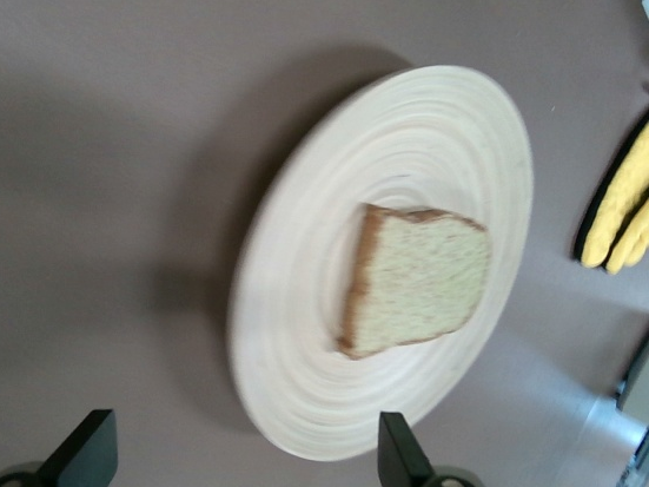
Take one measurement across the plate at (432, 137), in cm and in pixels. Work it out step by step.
True size ≈ 29.5 cm
Edge pixels: (285, 450), (475, 70)
Size in the image = √((475 − 285)² + (450 − 70)²) = 425 px
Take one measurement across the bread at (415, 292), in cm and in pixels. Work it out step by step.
True size ≈ 11.2 cm
Edge pixels: (405, 344), (432, 209)
Size in the image = √((432 − 405)² + (344 − 209)²) = 138 px
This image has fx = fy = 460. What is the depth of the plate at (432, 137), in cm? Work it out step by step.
Depth = focal length × true size ÷ size in the image = 460 × 29.5 ÷ 425 = 31.9 cm
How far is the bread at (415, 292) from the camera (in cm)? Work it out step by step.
Depth = focal length × true size ÷ size in the image = 460 × 11.2 ÷ 138 = 37.3 cm
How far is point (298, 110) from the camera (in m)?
0.284
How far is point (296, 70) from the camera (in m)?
0.272
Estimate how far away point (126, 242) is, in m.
0.246
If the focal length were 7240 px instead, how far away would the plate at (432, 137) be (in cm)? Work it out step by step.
Depth = focal length × true size ÷ size in the image = 7240 × 29.5 ÷ 425 = 502.5 cm
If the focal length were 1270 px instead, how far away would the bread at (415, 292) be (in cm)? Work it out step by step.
Depth = focal length × true size ÷ size in the image = 1270 × 11.2 ÷ 138 = 103.1 cm
